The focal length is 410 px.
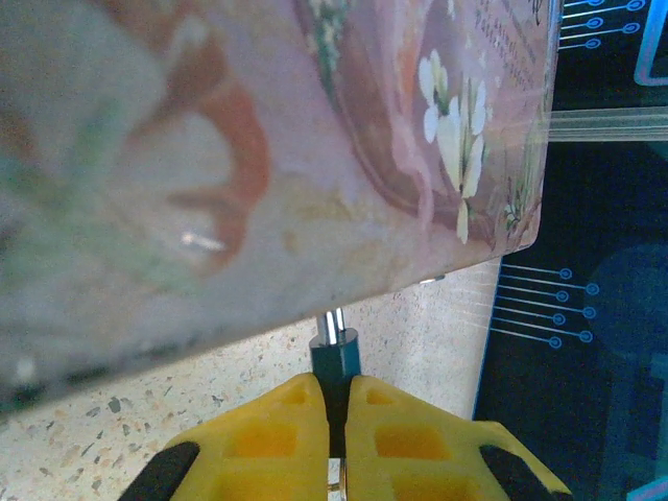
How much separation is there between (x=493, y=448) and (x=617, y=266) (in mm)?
685

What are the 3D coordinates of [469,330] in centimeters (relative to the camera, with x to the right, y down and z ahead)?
(16.5, 9.8, 49.4)

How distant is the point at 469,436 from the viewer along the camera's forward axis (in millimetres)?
64

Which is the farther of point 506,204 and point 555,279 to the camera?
point 555,279

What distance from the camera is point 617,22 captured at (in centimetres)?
49.5

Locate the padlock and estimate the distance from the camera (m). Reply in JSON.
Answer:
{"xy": [336, 360], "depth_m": 0.087}

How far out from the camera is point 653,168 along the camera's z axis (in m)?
0.62

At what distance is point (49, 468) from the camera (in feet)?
0.33

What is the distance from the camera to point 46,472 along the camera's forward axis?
10.0 centimetres

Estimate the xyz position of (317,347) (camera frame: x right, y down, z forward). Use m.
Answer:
(-0.004, 0.021, 0.089)

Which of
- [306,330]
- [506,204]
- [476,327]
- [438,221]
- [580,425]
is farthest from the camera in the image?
[580,425]

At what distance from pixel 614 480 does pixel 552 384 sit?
5.36 inches

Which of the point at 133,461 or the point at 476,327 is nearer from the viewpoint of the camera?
the point at 133,461

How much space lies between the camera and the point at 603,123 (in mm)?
651

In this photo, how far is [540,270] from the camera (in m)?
0.66

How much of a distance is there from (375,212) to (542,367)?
2.189 feet

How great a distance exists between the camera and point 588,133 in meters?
0.67

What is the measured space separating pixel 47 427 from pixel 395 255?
0.10m
